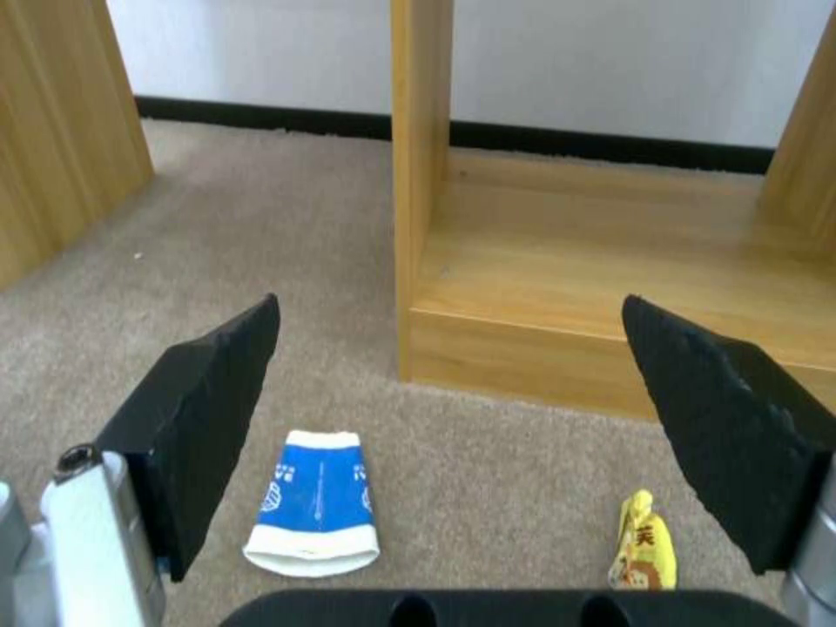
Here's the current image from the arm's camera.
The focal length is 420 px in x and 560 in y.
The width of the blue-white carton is 10.9 cm.
